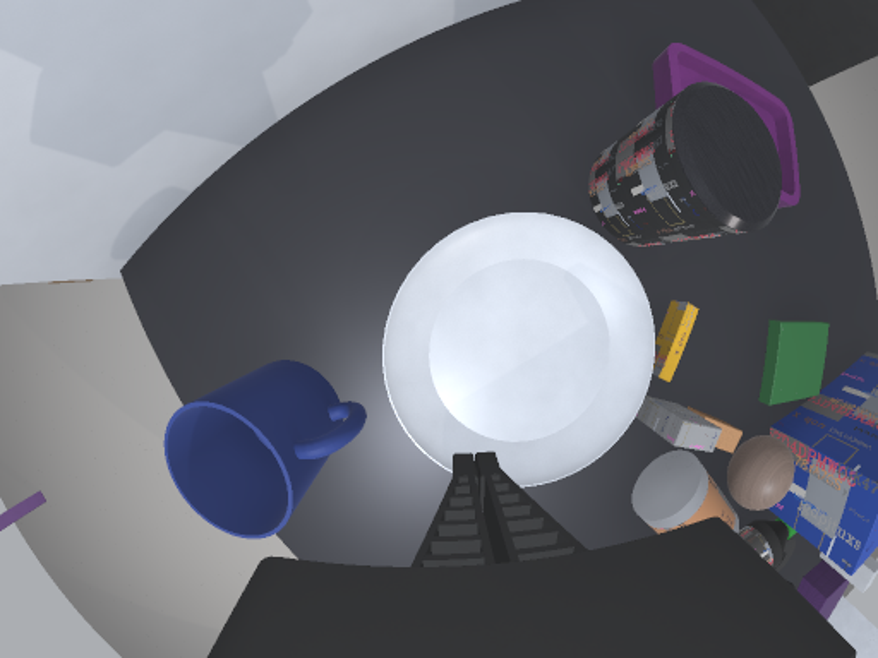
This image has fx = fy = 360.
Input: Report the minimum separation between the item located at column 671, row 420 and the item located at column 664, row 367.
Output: 1.6 cm.
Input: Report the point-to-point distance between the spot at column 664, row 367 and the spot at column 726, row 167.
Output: 14.1 cm.
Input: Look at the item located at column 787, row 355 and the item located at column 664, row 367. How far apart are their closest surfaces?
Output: 11.1 cm.
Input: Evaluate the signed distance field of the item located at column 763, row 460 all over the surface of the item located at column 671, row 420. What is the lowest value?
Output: 7.5 cm.
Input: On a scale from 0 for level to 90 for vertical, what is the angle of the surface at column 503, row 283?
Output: 0 deg.
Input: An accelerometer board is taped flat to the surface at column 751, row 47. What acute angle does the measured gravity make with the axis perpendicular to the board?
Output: 0 deg.
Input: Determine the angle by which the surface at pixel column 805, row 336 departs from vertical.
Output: 90 deg.
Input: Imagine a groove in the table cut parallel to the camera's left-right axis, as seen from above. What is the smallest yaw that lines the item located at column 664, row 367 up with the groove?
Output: 68 deg.
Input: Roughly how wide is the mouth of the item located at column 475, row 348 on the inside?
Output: 17.6 cm.
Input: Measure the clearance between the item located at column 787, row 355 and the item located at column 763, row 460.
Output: 2.6 cm.
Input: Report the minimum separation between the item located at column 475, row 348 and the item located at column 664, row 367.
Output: 0.4 cm.
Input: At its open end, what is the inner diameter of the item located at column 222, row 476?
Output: 7.4 cm.
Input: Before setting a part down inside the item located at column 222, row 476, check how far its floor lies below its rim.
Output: 9.3 cm.
